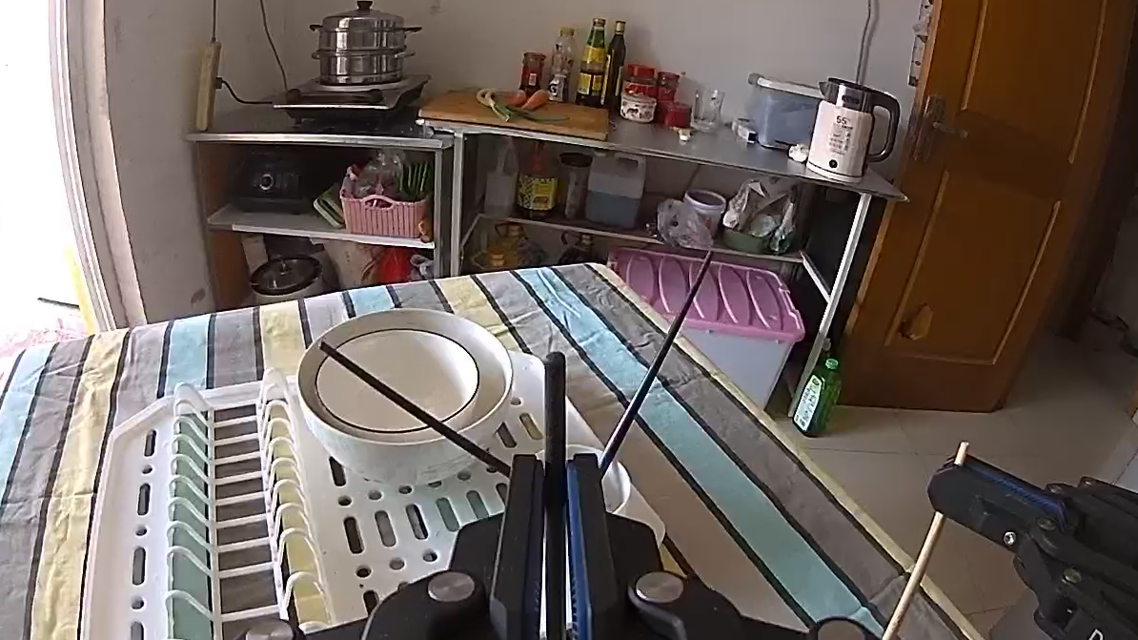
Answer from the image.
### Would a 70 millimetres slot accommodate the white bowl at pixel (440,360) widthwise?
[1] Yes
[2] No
2

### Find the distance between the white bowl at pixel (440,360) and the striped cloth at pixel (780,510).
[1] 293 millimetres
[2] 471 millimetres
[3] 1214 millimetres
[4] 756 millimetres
1

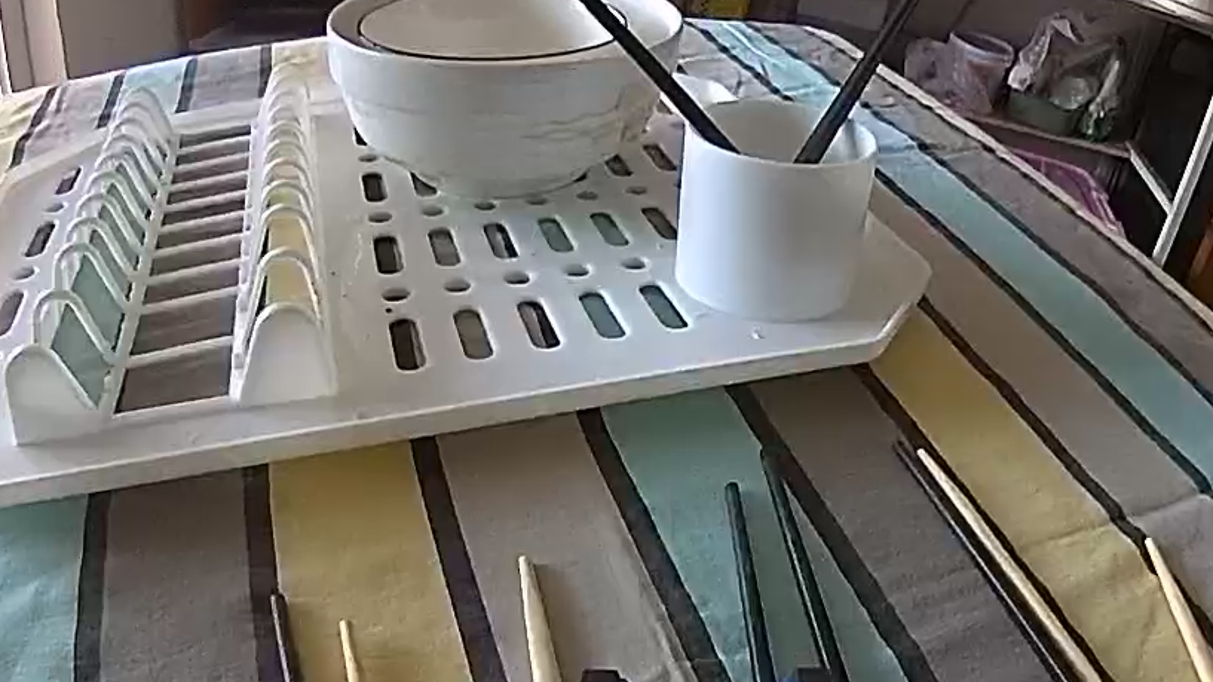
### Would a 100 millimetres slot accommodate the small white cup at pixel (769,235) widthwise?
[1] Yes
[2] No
1

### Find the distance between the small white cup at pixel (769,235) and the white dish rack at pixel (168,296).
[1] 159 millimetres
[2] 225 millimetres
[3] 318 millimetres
2

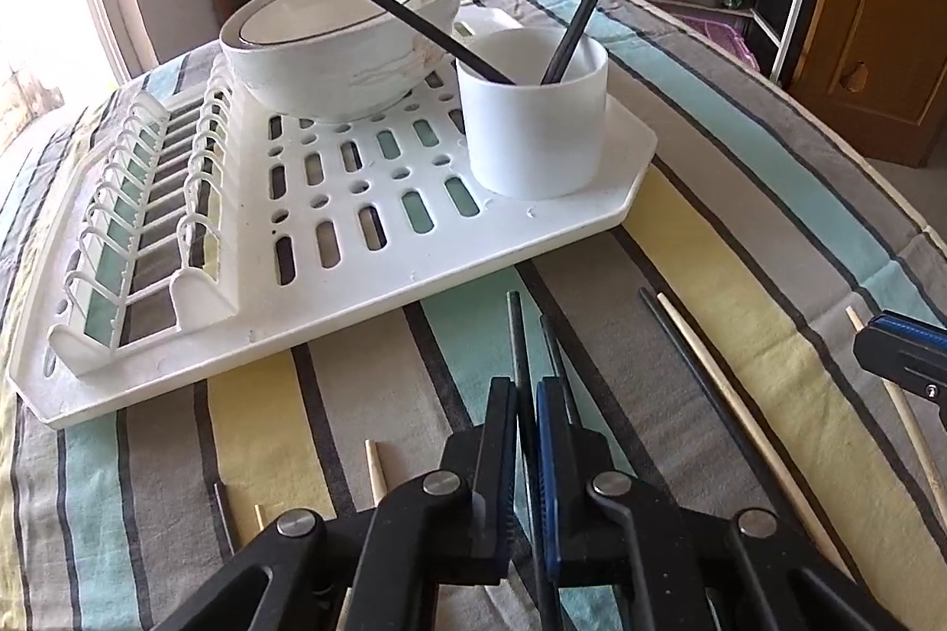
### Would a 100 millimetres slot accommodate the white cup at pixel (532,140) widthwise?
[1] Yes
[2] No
1

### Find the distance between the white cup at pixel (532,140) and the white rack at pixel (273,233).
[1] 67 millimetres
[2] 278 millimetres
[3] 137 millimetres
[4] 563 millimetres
3

